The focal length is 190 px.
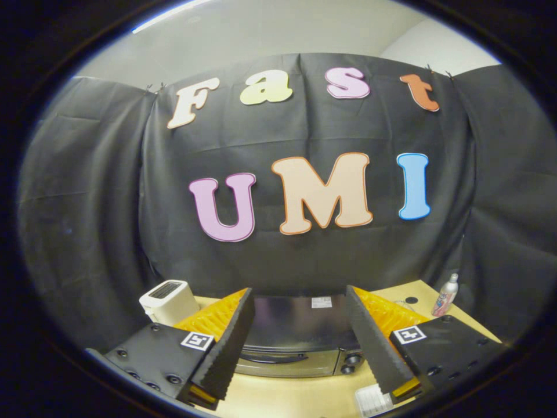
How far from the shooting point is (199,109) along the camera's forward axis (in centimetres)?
74.4

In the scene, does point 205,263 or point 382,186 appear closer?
point 382,186

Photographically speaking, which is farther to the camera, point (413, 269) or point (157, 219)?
point (157, 219)

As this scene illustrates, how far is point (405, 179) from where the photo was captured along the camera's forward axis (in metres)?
0.63

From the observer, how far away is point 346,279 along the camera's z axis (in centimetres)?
70.2

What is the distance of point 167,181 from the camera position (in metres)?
0.79

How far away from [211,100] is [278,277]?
0.98m

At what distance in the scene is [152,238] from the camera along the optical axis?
2.624 ft

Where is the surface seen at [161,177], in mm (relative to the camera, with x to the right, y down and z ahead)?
(-573, -177, 789)

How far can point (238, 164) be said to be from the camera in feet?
2.38

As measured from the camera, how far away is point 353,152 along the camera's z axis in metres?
0.65

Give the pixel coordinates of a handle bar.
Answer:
(272,359)

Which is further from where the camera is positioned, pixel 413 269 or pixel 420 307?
pixel 413 269

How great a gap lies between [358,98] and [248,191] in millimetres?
652

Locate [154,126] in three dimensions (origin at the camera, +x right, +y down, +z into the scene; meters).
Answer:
(-0.697, -0.518, 0.778)

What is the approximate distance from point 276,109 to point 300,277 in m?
0.80

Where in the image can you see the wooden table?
[306,397]

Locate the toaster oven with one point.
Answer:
[298, 334]

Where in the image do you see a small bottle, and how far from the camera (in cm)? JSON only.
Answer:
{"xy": [446, 295], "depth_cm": 35.6}

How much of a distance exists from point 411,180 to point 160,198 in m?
1.12

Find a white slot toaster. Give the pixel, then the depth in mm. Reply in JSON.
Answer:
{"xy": [167, 298], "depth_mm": 477}

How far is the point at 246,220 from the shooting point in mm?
738
